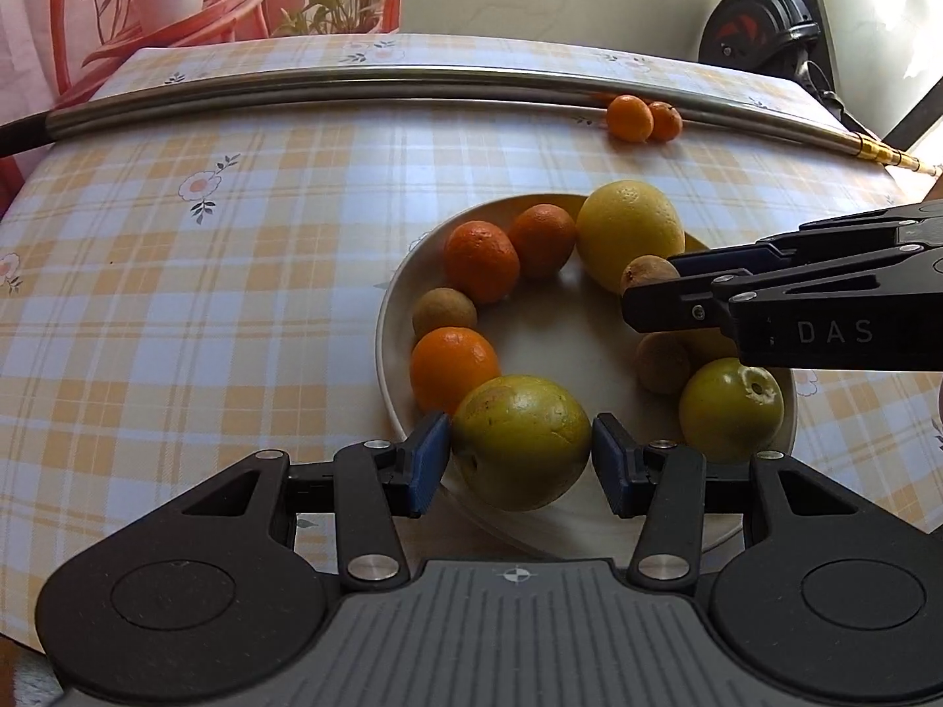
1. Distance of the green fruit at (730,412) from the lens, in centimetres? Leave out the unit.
18.4
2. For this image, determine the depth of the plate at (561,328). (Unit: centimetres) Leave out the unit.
24.2
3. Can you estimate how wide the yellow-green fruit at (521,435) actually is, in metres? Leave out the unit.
0.040
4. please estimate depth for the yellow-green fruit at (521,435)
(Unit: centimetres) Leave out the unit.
13.0
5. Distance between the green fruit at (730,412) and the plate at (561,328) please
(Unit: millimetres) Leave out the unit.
93
